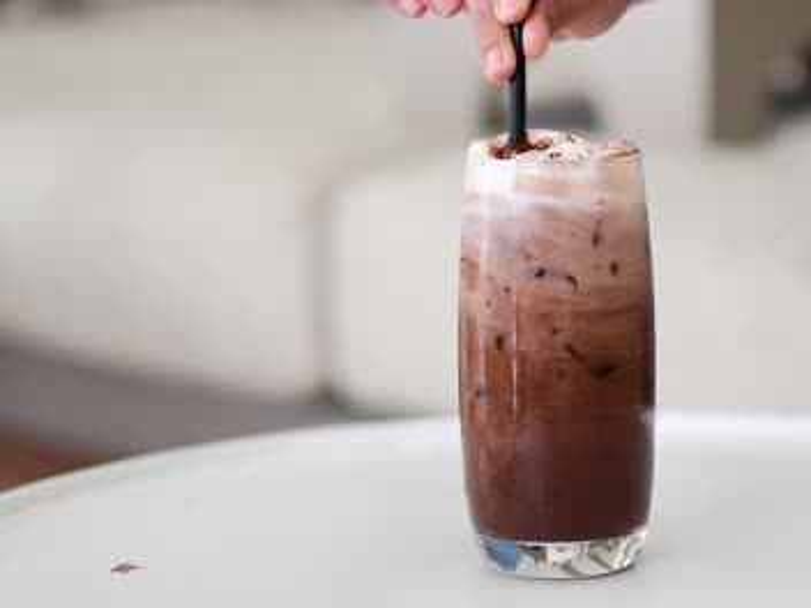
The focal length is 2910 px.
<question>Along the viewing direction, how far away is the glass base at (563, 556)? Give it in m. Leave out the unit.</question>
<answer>1.015</answer>
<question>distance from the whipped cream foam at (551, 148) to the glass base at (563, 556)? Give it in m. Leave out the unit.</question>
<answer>0.142</answer>
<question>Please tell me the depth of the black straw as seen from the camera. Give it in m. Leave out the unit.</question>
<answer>1.002</answer>
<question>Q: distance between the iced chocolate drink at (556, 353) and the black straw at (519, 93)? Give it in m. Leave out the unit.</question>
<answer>0.091</answer>
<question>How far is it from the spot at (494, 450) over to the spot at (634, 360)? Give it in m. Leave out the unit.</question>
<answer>0.058</answer>
